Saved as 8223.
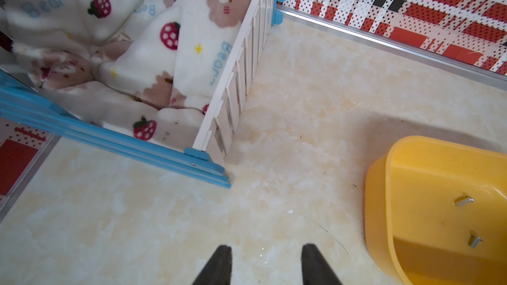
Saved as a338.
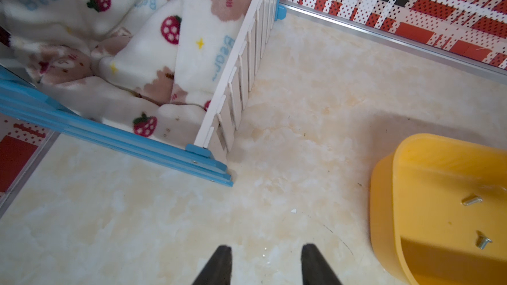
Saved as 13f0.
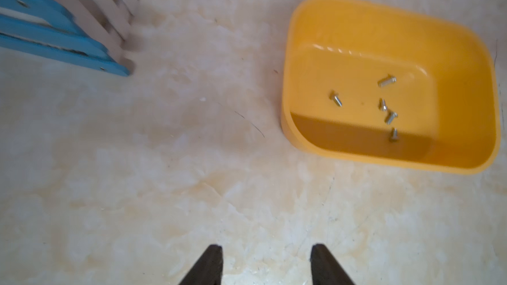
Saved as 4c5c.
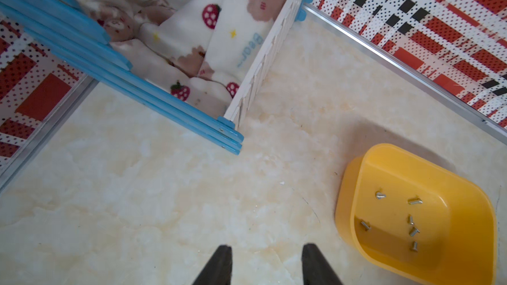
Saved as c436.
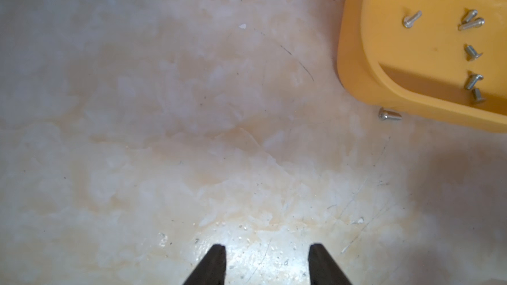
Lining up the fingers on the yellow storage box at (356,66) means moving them 7.5 centimetres to the right and 7.2 centimetres up.
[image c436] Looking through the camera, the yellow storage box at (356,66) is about 15.7 centimetres away.
